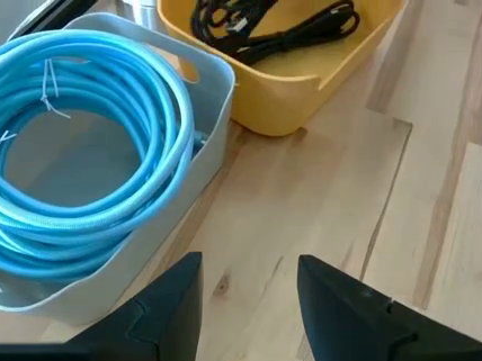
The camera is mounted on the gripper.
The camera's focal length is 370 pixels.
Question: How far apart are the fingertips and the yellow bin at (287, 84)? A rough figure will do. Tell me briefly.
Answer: The distance from the fingertips to the yellow bin at (287, 84) is 6 inches.

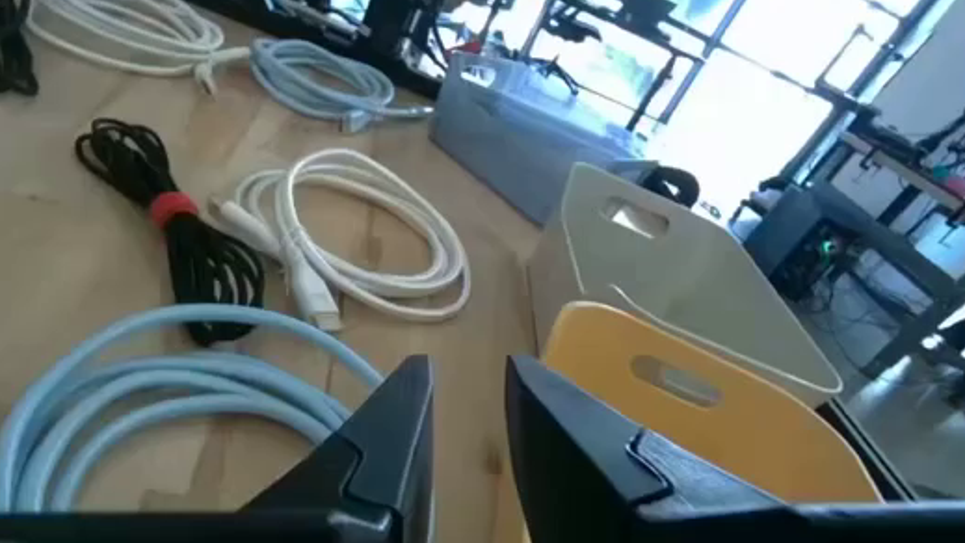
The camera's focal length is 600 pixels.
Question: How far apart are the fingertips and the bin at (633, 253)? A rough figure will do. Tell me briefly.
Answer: The distance from the fingertips to the bin at (633, 253) is 15 inches.

